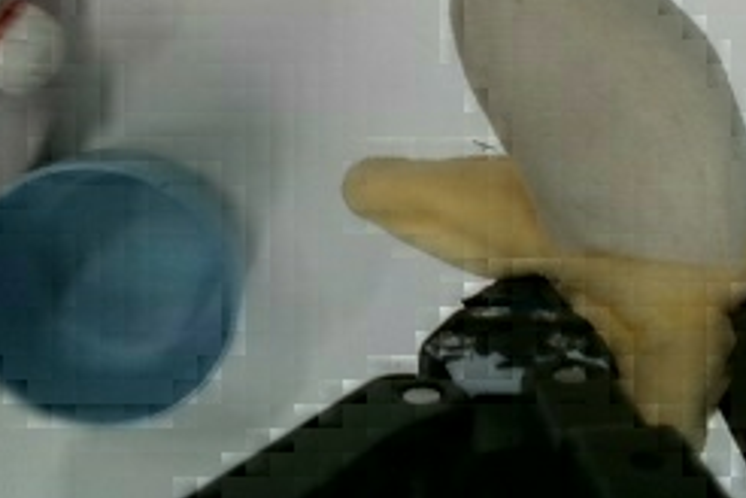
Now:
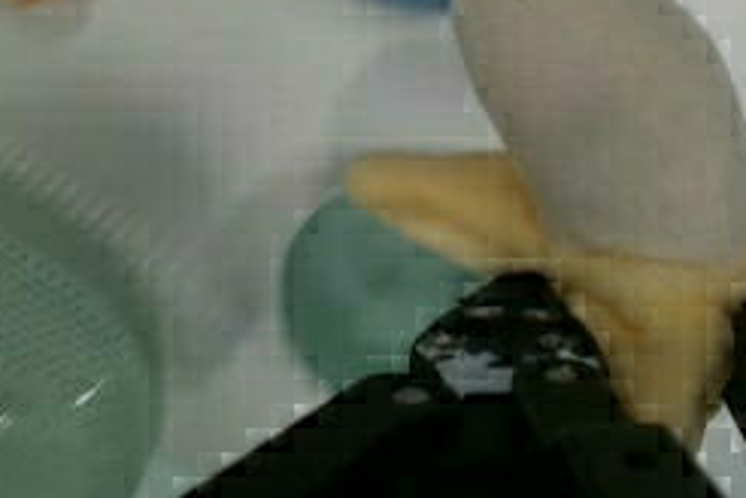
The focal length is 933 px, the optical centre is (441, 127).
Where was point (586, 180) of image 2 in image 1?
moved
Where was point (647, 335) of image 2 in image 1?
moved
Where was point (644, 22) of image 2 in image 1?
moved
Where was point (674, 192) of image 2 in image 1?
moved
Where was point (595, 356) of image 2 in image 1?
on the gripper
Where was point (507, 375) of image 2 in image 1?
on the gripper
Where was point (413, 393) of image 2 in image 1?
on the gripper
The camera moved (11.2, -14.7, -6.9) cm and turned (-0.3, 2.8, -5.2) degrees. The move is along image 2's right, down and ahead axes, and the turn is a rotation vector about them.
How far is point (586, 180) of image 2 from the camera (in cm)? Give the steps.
In image 1: it moved, so can't triangulate
Depth ≈ 17.0 cm
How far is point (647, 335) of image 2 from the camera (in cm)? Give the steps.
In image 1: it moved, so can't triangulate
Depth ≈ 15.8 cm
